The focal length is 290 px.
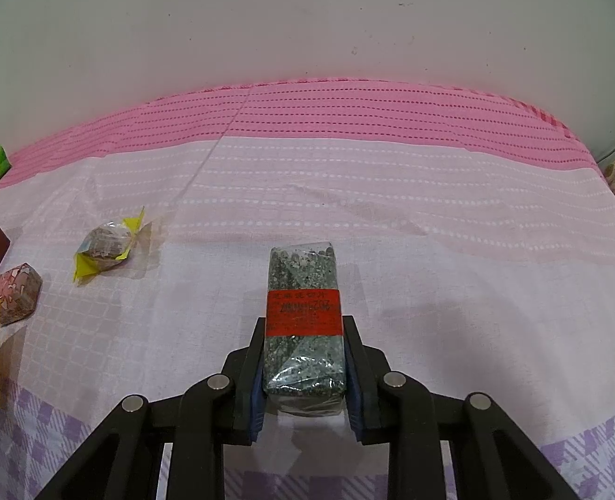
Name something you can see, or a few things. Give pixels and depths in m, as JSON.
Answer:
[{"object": "grey bar", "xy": [304, 309], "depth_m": 0.102}]

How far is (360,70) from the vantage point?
12.77 inches

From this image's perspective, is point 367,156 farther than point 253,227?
Yes

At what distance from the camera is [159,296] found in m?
0.143

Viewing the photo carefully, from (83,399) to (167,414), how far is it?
90 mm

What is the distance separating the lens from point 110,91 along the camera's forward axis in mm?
324

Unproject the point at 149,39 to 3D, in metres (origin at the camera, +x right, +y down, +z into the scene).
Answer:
(-0.217, -0.293, 0.275)

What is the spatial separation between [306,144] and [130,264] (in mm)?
169

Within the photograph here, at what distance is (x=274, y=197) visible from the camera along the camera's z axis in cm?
19.0

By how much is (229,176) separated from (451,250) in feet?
0.535

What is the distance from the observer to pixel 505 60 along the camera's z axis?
0.902 ft

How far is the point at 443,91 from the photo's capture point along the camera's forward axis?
0.305m

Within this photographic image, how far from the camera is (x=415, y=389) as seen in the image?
0.237ft

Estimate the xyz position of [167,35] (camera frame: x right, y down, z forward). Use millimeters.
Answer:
(-188, -291, 277)

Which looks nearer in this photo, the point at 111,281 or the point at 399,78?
the point at 111,281

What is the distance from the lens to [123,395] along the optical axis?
106 mm

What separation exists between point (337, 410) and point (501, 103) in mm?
411

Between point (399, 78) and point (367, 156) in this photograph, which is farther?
point (399, 78)
